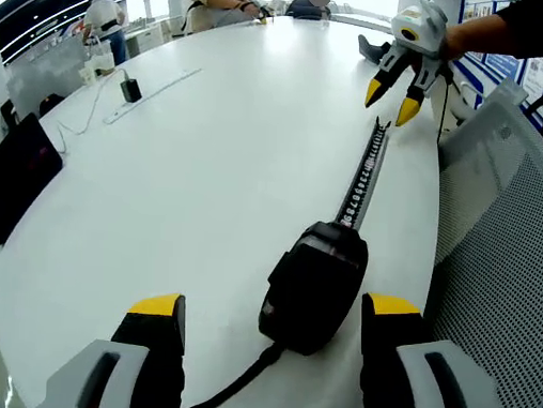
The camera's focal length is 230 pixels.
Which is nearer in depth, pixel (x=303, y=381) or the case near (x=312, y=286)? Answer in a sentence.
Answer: Of pixel (x=303, y=381) and the case near (x=312, y=286), the lower depth value goes to the case near (x=312, y=286).
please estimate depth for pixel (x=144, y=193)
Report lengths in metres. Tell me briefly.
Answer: Looking through the camera, pixel (x=144, y=193) is about 0.255 m away.
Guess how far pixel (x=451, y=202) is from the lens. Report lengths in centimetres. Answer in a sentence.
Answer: The estimated depth of pixel (x=451, y=202) from the camera is 24.6 cm.
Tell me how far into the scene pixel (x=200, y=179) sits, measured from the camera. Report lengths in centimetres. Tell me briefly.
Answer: The depth of pixel (x=200, y=179) is 26.7 cm.
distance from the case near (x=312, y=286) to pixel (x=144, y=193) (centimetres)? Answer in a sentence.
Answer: Between the case near (x=312, y=286) and pixel (x=144, y=193), the distance is 24.1 cm.
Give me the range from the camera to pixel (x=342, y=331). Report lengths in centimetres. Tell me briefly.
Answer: From the lens, pixel (x=342, y=331) is about 16.3 cm away.
